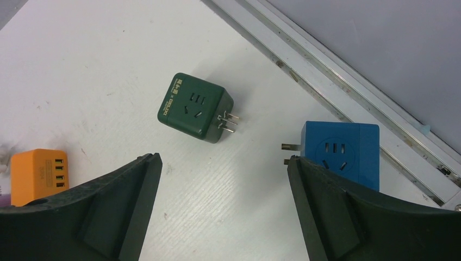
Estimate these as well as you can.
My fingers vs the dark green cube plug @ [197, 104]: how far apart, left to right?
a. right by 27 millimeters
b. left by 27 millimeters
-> b. left by 27 millimeters
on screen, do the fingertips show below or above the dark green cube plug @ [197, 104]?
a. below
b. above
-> a. below
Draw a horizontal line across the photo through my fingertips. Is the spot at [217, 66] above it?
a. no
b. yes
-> b. yes
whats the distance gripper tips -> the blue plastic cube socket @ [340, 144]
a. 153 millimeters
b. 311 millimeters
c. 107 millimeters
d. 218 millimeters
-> c. 107 millimeters
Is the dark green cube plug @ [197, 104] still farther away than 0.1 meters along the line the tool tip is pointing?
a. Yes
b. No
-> b. No
